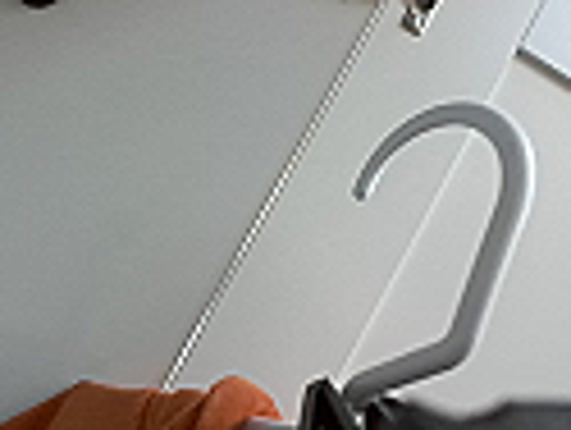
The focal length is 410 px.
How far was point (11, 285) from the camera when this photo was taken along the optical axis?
33.5 cm

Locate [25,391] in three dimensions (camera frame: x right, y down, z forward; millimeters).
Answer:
(-220, 149, 331)

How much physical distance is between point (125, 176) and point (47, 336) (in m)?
0.151

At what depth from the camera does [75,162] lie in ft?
1.122

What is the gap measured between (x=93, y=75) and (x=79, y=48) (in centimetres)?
2.5

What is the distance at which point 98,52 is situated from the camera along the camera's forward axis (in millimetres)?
344

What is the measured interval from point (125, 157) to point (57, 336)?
0.163 m

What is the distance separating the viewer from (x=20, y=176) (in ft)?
1.115

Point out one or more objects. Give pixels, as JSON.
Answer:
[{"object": "orange cloth", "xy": [148, 409]}]

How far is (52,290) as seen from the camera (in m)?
0.339

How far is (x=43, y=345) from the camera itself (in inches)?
13.20

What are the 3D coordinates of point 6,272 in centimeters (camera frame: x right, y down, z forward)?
(-23.7, 4.8, 33.6)

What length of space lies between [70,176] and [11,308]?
12.3cm

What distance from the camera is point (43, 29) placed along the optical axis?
33.9 cm

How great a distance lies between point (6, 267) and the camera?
33.6cm
